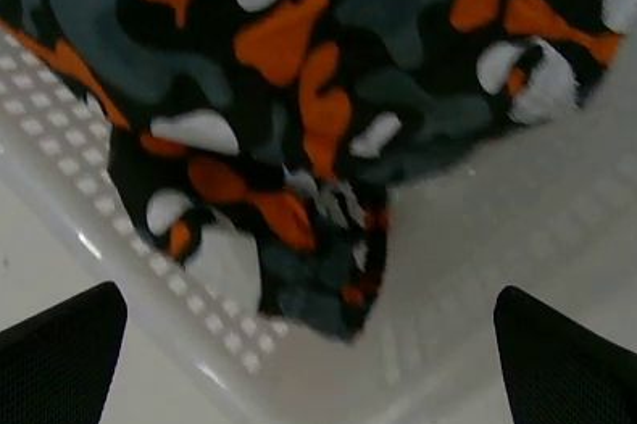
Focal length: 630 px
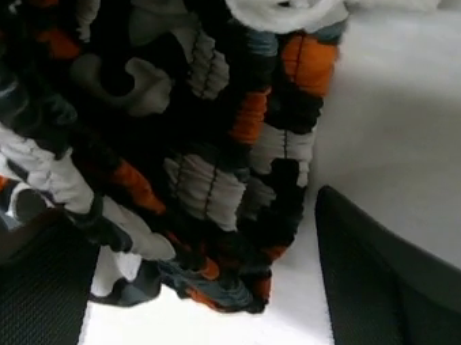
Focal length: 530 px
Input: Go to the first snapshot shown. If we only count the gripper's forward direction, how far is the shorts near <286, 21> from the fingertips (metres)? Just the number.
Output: 0.10
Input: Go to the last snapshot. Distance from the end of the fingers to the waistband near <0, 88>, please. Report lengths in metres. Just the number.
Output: 0.08
